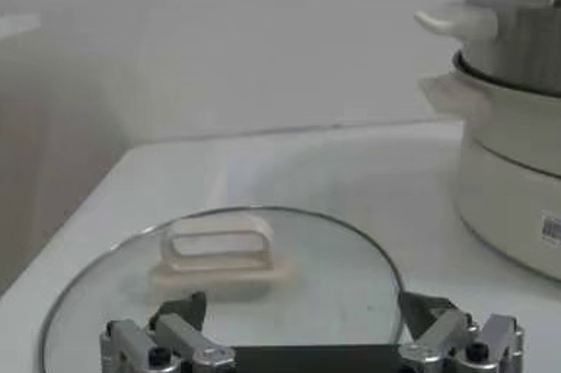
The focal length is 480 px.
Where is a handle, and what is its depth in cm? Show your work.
Pixel: (467, 22)
Edges: (417, 22), (497, 22)
Size in the image = 497 - 417 = 80 px
Real size ~ 6.1 cm
Distance = focal length * real size / size in the image = 480 * 6.1 / 80 = 36.6 cm
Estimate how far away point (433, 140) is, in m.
0.649
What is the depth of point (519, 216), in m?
0.362
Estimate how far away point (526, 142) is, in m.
0.340
